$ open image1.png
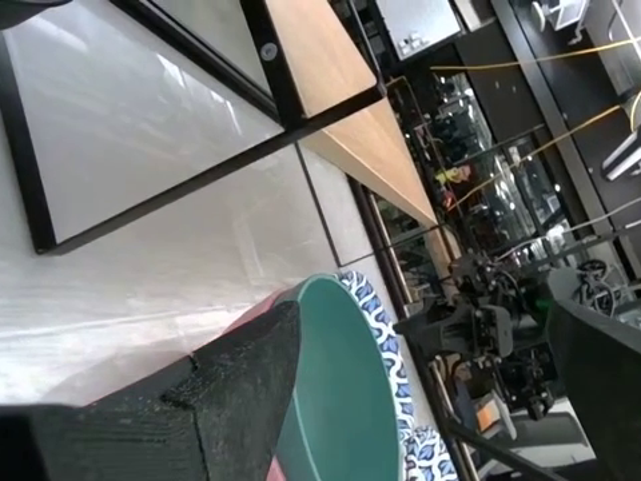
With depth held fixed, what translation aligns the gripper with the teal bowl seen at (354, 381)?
0.032 m to the left; 0.133 m down
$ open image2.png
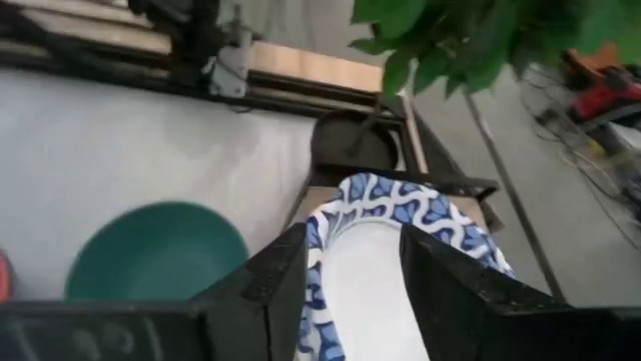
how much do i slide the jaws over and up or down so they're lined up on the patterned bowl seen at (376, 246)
0.034 m to the right; 0.088 m down
